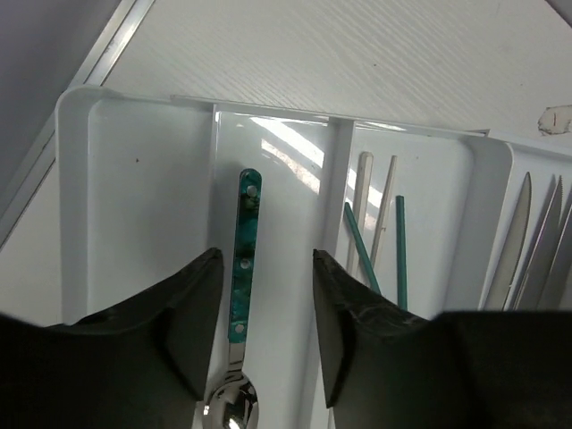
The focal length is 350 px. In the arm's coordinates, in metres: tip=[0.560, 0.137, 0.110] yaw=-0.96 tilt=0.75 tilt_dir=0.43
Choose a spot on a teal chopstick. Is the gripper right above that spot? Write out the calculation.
Teal chopstick: at (350, 218)
Spot straight below the gripper: (256, 235)
Gap right in the picture ≈ 0.069 m
Gap up in the picture ≈ 0.002 m
Picture right, in the arm's axes = (cos(yaw), sin(yaw)) = (cos(-0.96), sin(-0.96)) = (0.574, -0.819)
Picture up, in the arm's axes = (-sin(yaw), cos(yaw)) = (0.819, 0.574)
Move = gap right * picture right + gap up * picture up = 0.069 * (0.574, -0.819) + 0.002 * (0.819, 0.574) = (0.041, -0.055) m
Target = tip + move = (0.560, 0.137) + (0.041, -0.055) = (0.601, 0.082) m
Length of the move = sqrt(0.041^2 + (-0.055)^2) = 0.069 m
Lined up (within 0.02 m)? 0.069 >= 0.02, so no
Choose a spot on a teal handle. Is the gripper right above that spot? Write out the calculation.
Teal handle: at (251, 179)
Spot straight below the gripper: (256, 235)
Gap right in the picture ≈ -0.003 m
Gap up in the picture ≈ 0.031 m
Picture right, in the arm's axes = (cos(yaw), sin(yaw)) = (cos(-0.96), sin(-0.96)) = (0.574, -0.819)
Picture up, in the arm's axes = (-sin(yaw), cos(yaw)) = (0.819, 0.574)
Move = gap right * picture right + gap up * picture up = -0.003 * (0.574, -0.819) + 0.031 * (0.819, 0.574) = (0.024, 0.020) m
Target = tip + move = (0.560, 0.137) + (0.024, 0.020) = (0.584, 0.157) m
Length of the move = sqrt(0.024^2 + 0.020^2) = 0.031 m
Lined up (within 0.02 m)? 0.031 >= 0.02, so no
